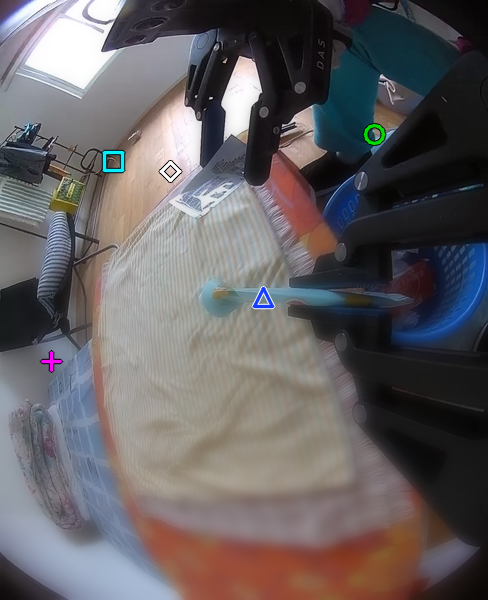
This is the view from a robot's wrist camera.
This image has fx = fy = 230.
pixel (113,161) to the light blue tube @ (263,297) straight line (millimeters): 2914
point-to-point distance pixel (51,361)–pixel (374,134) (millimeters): 2111
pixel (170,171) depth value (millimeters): 1133
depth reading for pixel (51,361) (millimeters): 1292
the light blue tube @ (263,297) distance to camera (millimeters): 100
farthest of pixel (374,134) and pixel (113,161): pixel (113,161)
